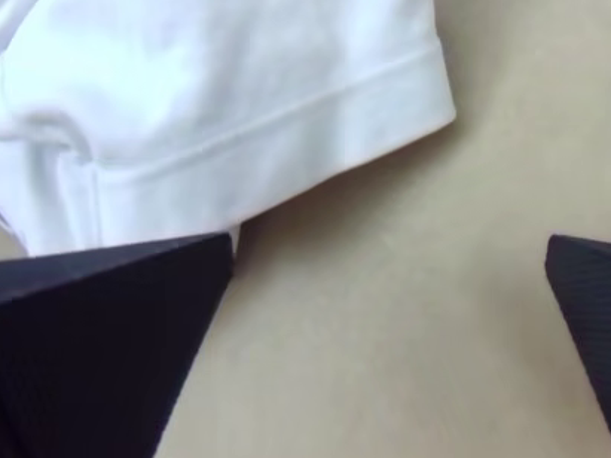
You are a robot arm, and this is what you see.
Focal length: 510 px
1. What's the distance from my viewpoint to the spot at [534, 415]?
Approx. 134 millimetres
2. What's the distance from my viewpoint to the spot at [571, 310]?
Approx. 93 millimetres
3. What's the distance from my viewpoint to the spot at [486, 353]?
Approx. 145 millimetres
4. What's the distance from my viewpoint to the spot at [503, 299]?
Approx. 146 millimetres
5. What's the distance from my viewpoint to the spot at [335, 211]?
Approx. 179 millimetres
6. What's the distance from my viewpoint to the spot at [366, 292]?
Approx. 167 millimetres
